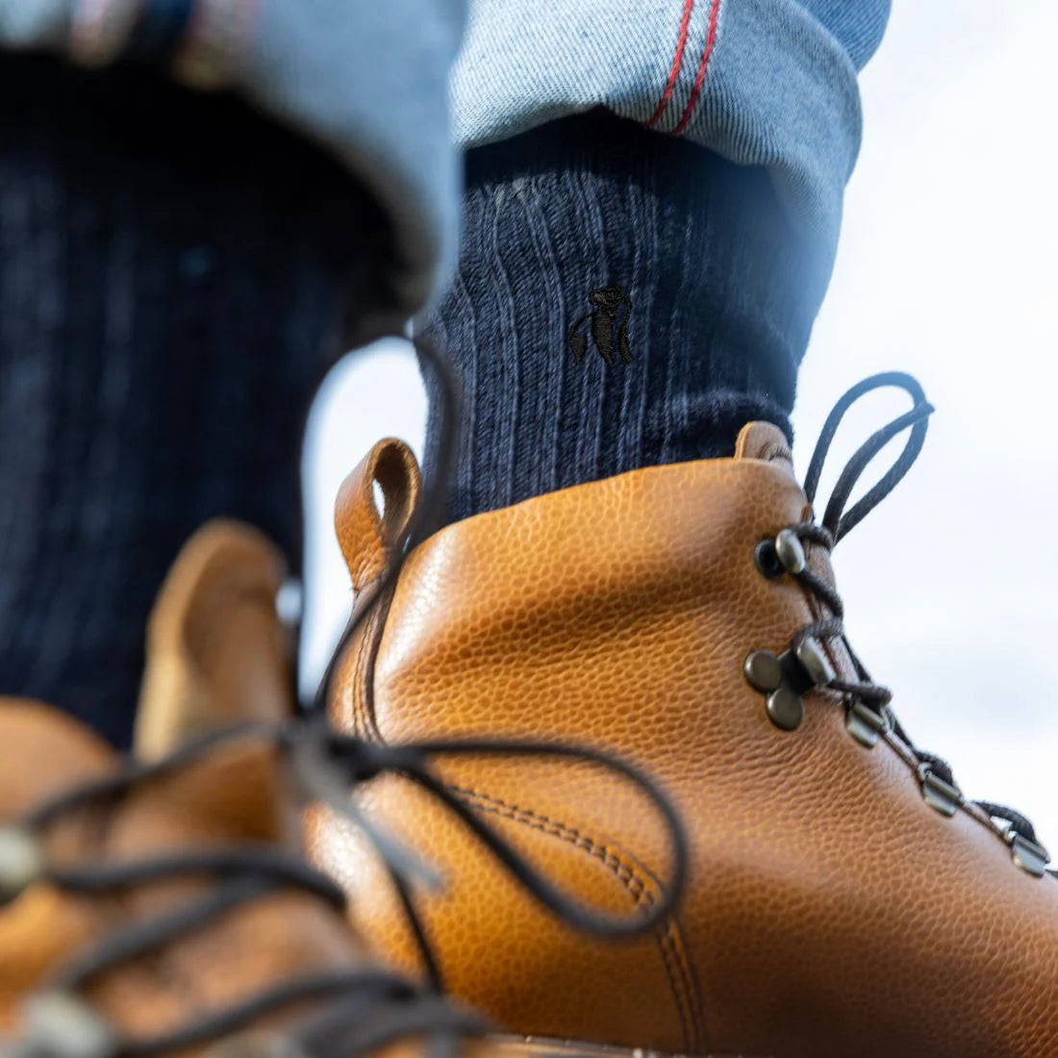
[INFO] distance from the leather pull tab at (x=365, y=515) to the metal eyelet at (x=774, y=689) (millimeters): 124
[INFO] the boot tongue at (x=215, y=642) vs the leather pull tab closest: boot tongue
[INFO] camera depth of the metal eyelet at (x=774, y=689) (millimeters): 627
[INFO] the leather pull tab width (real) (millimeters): 21
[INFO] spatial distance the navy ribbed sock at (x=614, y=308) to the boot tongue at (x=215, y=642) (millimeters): 237
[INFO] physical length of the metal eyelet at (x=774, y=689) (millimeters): 24
